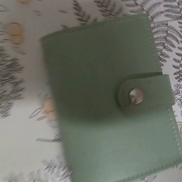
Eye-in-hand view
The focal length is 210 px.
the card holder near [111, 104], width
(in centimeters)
It's about 7.9 centimeters across.
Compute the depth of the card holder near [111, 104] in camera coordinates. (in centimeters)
Roughly 13.7 centimeters from the viewpoint.
